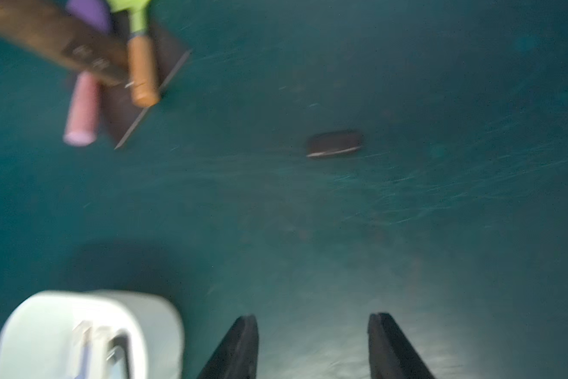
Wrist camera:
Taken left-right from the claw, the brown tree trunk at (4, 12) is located 0.263 metres to the left.
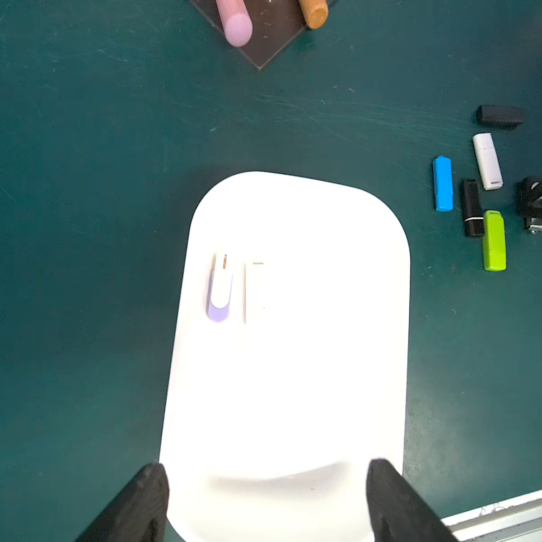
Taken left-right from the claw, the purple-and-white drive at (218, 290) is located 0.043 metres to the left.
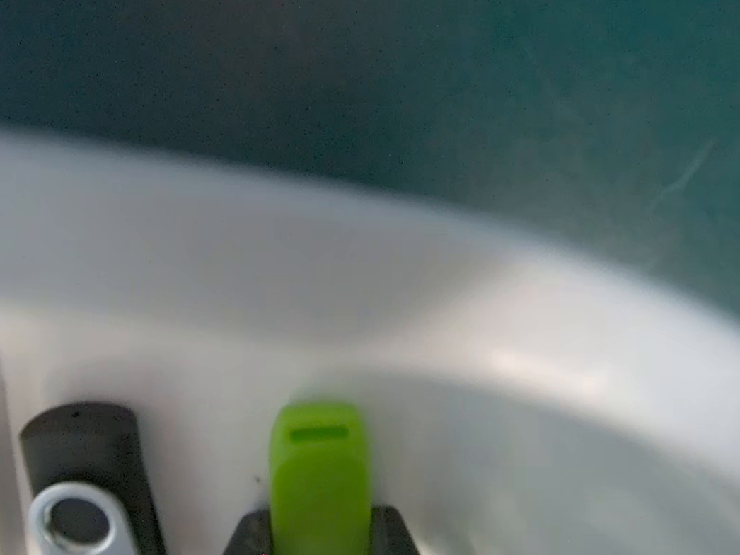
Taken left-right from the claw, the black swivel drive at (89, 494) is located 0.044 metres to the left.
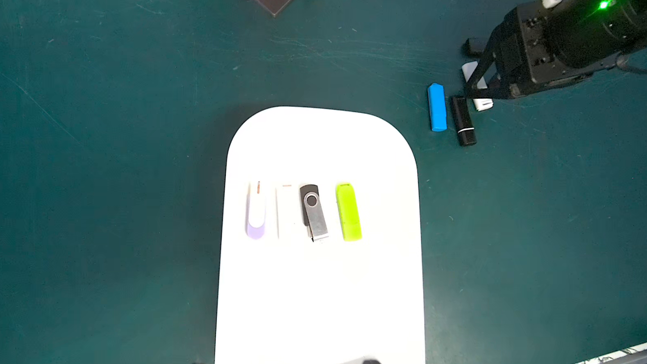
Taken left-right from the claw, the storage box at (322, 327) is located 0.035 metres to the right.
